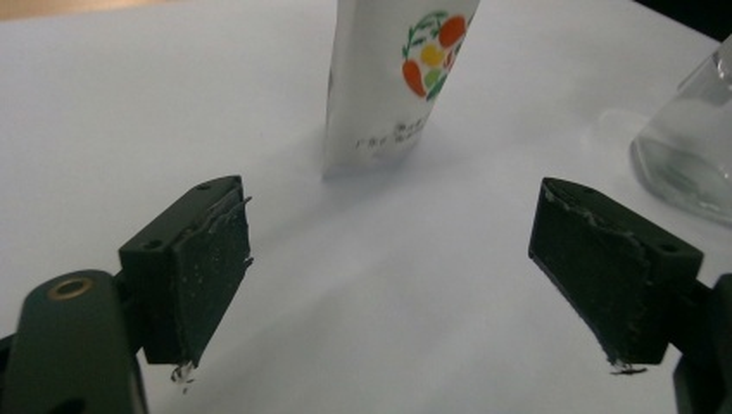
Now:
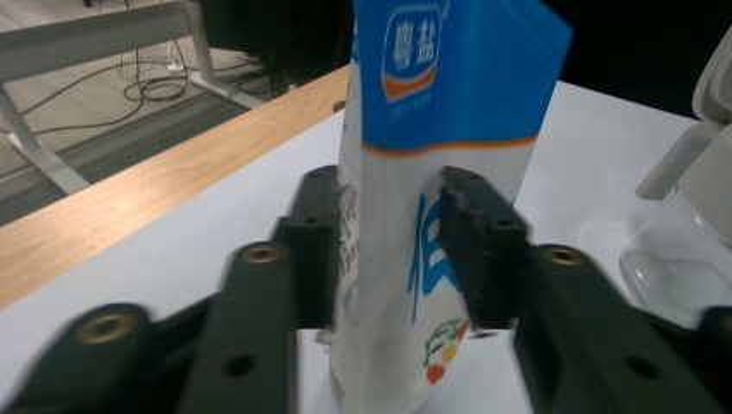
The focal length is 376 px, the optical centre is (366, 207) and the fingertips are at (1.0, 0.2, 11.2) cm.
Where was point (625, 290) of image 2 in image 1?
[630, 174]
